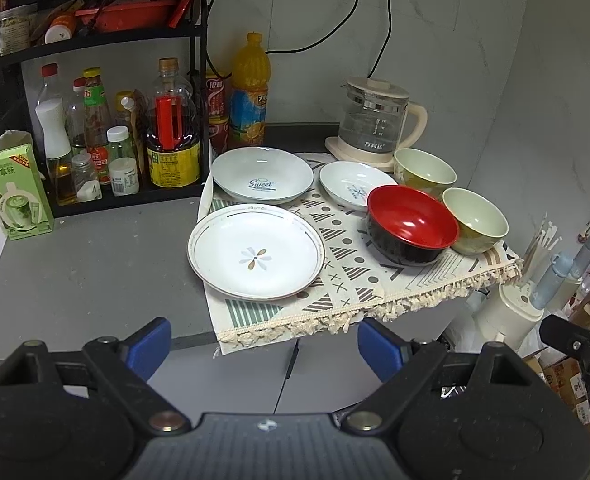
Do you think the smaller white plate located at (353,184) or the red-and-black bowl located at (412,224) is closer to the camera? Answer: The red-and-black bowl
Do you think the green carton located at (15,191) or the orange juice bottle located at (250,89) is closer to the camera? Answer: The green carton
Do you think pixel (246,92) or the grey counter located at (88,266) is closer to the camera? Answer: The grey counter located at (88,266)
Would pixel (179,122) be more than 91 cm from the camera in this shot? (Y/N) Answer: N
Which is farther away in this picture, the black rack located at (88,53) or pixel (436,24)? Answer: Pixel (436,24)
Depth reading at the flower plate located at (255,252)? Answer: 51.6 cm
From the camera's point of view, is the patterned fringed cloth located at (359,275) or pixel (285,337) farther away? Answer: The patterned fringed cloth located at (359,275)
